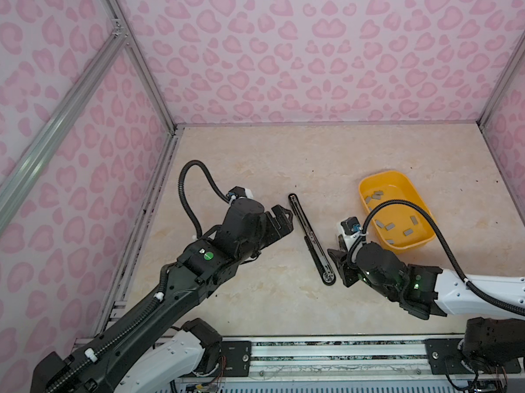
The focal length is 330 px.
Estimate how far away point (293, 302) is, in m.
0.833
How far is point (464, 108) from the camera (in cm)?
123.1
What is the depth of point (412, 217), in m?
0.977
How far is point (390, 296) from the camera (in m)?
0.633
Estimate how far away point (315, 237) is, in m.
0.929
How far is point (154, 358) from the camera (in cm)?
55.1
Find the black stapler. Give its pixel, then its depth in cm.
(326, 273), 85.3 cm
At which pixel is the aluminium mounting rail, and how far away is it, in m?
(398, 366), 0.737 m
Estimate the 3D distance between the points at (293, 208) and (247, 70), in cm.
48.3
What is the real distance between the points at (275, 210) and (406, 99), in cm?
71.2
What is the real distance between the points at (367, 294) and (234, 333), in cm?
34.3
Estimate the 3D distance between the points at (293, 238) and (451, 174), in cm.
56.9
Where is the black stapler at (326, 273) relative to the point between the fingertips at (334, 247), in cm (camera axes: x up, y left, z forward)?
-8.1, 1.7, 4.4
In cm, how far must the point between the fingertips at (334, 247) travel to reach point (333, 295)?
14.1
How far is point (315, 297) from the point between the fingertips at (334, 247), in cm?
14.9
